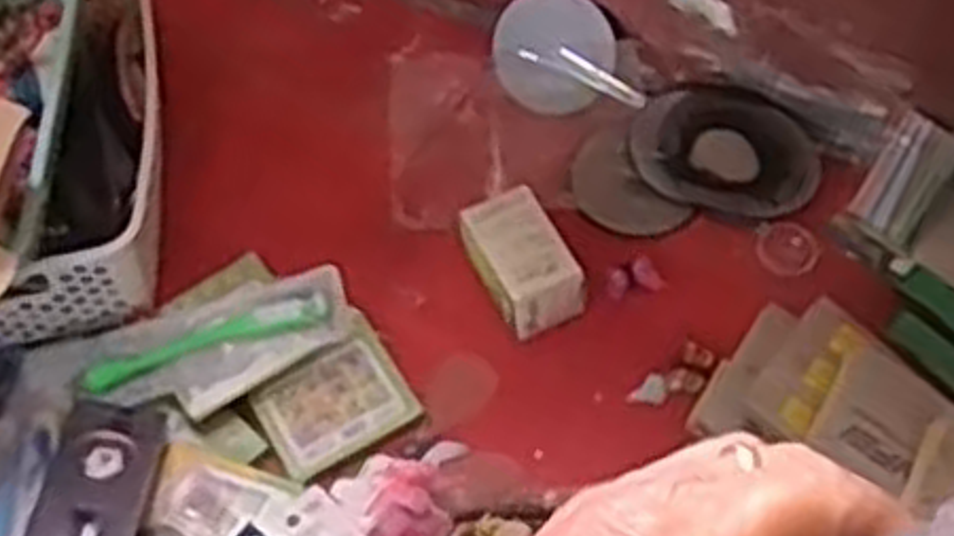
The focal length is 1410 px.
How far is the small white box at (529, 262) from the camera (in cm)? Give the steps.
Edges: (487, 197), (560, 324)
Real size ~ 9.7 cm
Apparent size = sqrt((560 - 487)**2 + (324 - 197)**2) = 146 px
Depth = focal length * real size / apparent size = 1410 * 9.7 / 146 = 93.7 cm
